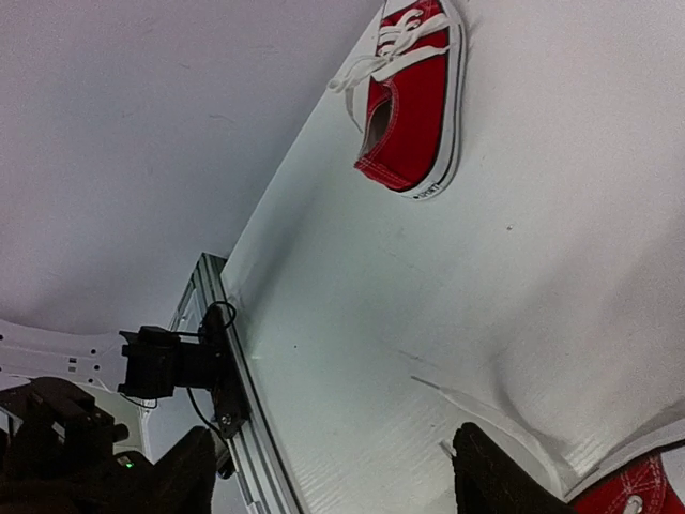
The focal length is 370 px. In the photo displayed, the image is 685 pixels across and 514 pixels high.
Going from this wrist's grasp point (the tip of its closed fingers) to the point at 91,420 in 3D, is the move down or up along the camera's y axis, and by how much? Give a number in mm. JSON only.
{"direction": "down", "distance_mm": 31}

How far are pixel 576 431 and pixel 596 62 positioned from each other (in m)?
0.250

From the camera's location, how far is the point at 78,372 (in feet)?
1.075

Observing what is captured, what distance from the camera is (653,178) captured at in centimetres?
16.0

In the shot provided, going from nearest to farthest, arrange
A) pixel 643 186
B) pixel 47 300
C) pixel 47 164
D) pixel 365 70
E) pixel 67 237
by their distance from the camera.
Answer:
pixel 643 186 → pixel 365 70 → pixel 47 164 → pixel 67 237 → pixel 47 300

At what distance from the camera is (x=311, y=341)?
14.66 inches

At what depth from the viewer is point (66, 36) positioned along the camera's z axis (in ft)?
1.003

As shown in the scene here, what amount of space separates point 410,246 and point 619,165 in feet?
0.576

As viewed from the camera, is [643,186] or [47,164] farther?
[47,164]

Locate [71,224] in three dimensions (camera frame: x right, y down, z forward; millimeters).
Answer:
(-397, -51, 457)

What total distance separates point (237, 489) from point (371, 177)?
16.37 inches

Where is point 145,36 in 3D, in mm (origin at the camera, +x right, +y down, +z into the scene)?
(-230, -268, 351)

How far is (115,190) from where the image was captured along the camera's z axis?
459 millimetres

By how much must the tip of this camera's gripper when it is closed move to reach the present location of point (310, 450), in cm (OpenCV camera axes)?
(-2.6, 14.1, 24.2)

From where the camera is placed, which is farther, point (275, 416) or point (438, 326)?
point (275, 416)

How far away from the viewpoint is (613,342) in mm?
165

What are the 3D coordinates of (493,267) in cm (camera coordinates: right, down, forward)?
(11.0, 0.6, 23.9)

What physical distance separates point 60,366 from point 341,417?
306 millimetres

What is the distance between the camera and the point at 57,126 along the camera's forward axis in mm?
368

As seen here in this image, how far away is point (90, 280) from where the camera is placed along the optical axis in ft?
1.740

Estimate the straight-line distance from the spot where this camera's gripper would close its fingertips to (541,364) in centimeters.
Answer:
16.2

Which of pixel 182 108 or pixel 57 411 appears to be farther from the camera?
pixel 182 108

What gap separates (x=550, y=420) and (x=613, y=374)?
1.87 inches

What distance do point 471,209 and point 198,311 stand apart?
46.6 centimetres

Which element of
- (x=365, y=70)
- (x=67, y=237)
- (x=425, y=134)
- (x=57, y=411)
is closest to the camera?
(x=57, y=411)

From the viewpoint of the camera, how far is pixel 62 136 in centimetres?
37.9

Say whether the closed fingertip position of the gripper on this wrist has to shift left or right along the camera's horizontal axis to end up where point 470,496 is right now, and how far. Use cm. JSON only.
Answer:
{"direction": "right", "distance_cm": 3.4}
